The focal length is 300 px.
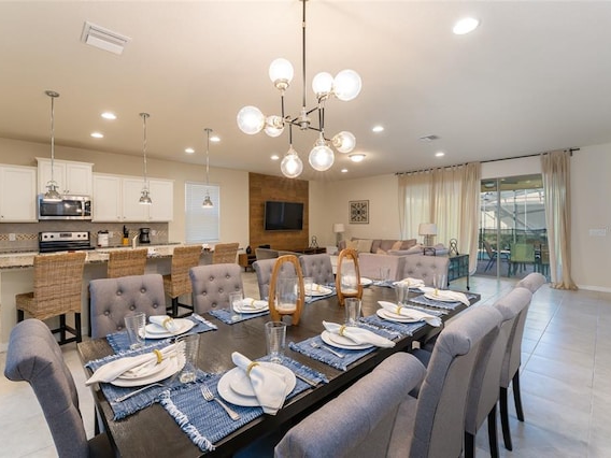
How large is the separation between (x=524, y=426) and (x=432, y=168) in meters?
6.55

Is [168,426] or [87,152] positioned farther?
[87,152]

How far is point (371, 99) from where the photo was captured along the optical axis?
3.47 meters

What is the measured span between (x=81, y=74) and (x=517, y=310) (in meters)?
3.85

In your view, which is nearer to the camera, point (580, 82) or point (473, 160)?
point (580, 82)

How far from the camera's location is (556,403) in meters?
2.31

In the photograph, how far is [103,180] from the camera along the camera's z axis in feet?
17.5

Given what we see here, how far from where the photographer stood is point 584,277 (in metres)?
6.05

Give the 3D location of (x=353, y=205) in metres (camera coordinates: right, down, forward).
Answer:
(1.49, -0.73, 9.57)

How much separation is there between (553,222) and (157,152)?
26.2 ft

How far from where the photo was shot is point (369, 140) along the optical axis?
5.17 m

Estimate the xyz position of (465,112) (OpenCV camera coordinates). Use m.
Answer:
(2.04, -1.50, 3.95)

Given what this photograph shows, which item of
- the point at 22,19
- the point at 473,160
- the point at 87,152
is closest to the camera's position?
the point at 22,19

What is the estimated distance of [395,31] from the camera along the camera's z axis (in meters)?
2.26

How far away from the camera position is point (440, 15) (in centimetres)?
209

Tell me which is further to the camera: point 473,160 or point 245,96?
point 473,160

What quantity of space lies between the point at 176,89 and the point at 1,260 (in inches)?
104

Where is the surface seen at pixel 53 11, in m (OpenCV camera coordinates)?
(-1.69, -1.46, 1.97)

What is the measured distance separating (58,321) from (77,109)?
2.51 metres

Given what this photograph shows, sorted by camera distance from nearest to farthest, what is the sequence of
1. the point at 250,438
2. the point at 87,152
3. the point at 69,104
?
the point at 250,438 < the point at 69,104 < the point at 87,152

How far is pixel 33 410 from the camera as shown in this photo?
83.1 inches

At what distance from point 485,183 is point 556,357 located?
5163 mm

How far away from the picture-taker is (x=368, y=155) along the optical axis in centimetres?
631
